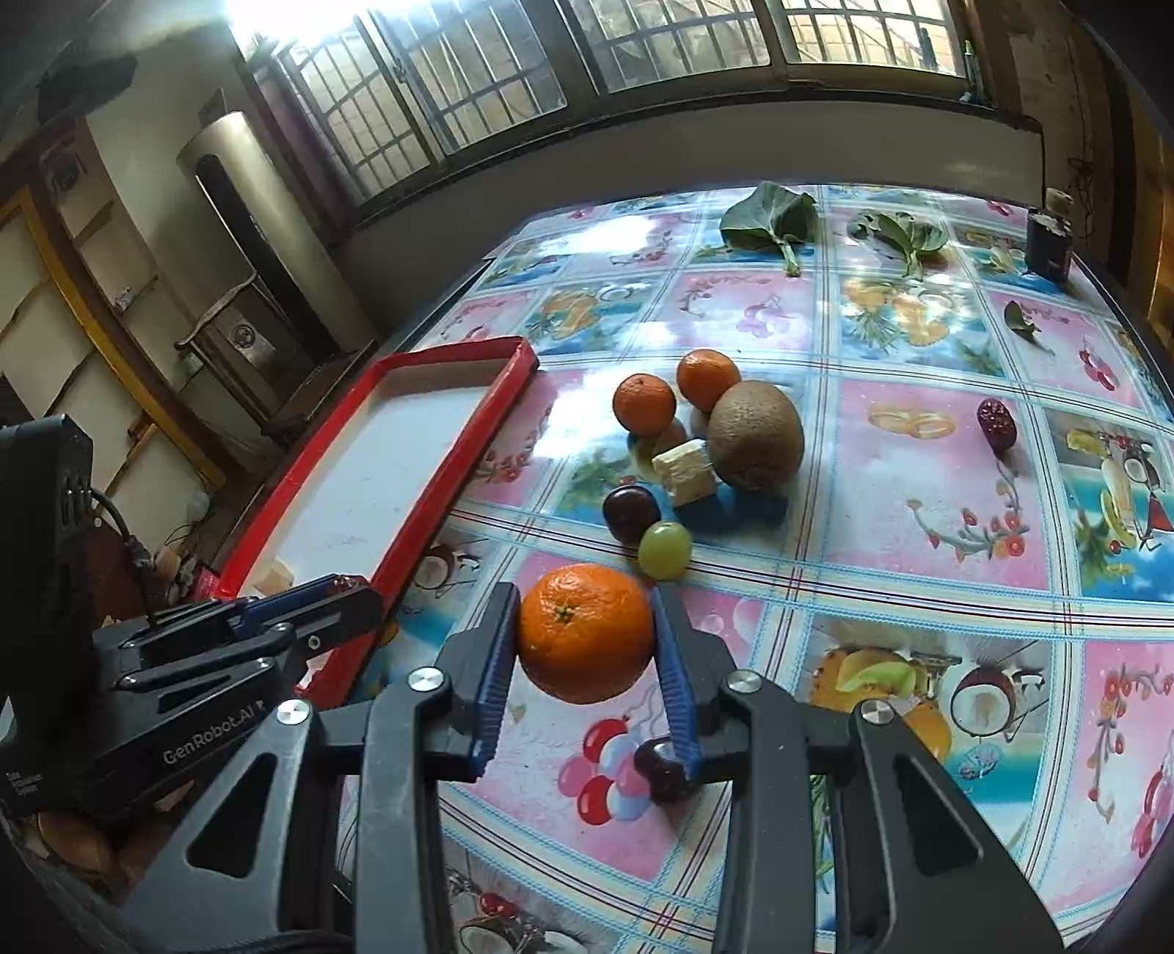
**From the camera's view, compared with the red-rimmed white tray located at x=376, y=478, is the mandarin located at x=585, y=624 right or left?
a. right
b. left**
a

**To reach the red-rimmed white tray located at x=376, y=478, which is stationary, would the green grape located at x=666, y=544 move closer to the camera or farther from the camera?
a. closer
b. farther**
b

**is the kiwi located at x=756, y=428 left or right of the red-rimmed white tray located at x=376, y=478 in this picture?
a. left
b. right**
b

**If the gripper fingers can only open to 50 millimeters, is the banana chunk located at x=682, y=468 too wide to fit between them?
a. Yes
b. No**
b

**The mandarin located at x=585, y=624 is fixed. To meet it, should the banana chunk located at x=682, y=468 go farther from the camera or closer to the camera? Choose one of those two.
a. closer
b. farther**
a

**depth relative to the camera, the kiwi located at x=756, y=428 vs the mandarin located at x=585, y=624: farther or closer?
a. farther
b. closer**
a

